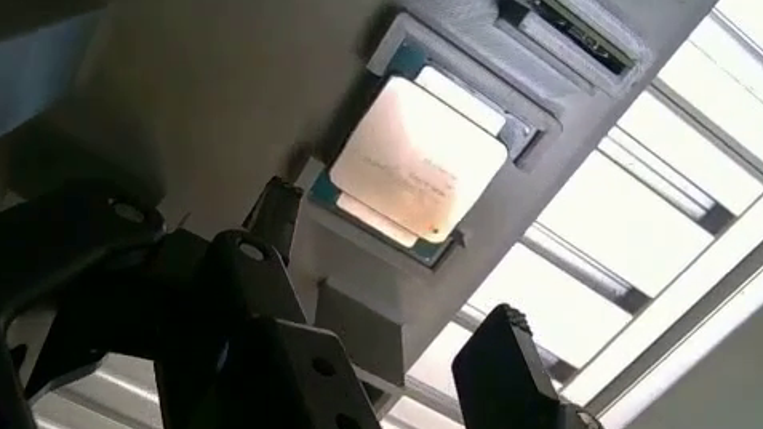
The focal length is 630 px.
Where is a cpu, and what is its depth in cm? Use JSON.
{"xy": [418, 157], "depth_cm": 18.4}
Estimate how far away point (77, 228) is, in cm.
9.6
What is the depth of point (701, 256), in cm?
22.6
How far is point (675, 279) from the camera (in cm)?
23.1
